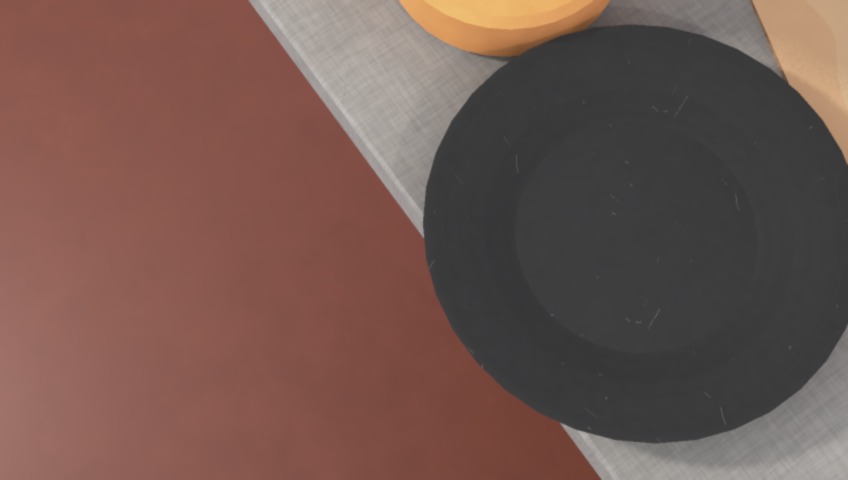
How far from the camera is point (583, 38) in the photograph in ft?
1.738

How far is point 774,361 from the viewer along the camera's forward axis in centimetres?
49.0

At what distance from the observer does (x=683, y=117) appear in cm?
53.3

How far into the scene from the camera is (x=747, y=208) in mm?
522

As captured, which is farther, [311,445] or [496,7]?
[311,445]

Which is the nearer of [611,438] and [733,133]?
[611,438]

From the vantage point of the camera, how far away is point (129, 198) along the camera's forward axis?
1406 mm

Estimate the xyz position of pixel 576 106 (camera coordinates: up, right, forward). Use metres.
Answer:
(0.061, 0.069, 0.533)

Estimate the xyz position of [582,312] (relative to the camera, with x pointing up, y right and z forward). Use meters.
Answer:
(-0.031, 0.069, 0.509)

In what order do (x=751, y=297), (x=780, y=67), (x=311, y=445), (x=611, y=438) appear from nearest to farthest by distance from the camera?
1. (x=611, y=438)
2. (x=751, y=297)
3. (x=780, y=67)
4. (x=311, y=445)

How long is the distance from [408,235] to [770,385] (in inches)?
36.28

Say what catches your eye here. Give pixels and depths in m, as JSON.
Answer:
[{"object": "plate", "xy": [641, 233], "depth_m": 0.519}]

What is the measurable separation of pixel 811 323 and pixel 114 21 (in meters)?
1.169

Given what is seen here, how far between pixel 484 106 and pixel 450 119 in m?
0.024

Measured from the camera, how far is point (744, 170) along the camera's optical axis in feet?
1.726

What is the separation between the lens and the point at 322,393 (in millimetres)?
1333

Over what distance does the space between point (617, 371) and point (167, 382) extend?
0.928 meters

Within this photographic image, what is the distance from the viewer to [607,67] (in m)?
0.532
